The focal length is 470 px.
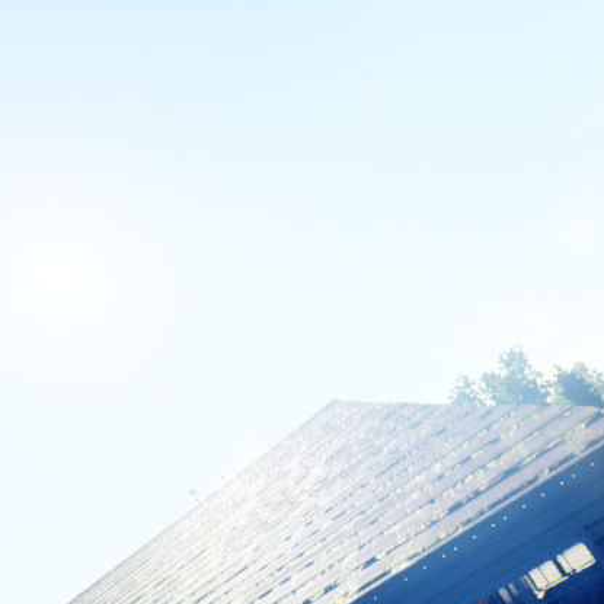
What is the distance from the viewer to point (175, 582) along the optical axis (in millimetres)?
10556

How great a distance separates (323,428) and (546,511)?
6781 millimetres

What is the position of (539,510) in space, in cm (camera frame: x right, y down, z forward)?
(262, 231, 486)

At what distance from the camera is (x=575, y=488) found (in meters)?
4.73

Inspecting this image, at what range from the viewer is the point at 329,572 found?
6605 mm

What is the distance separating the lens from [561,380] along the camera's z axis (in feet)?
126

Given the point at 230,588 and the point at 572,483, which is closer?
the point at 572,483

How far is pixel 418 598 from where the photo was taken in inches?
221

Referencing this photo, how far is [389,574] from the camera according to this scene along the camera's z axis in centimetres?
567

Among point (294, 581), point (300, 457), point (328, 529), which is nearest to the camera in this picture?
point (294, 581)

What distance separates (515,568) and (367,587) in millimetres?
1847

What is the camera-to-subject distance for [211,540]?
1098 centimetres

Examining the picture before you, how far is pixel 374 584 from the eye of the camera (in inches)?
225

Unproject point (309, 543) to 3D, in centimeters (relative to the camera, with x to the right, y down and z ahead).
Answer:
(15, 407, 766)

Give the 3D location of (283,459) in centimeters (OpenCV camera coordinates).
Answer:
(-43, 408, 1186)

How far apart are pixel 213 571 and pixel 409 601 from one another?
17.5 ft

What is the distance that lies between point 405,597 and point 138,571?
33.4ft

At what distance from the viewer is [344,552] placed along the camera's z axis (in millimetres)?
6738

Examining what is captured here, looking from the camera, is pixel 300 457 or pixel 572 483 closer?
pixel 572 483

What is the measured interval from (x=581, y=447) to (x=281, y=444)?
904 centimetres

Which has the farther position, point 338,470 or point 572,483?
point 338,470

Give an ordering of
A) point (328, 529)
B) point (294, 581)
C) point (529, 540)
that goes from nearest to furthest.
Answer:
point (529, 540) < point (294, 581) < point (328, 529)

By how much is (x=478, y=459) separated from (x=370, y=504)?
79.3 inches
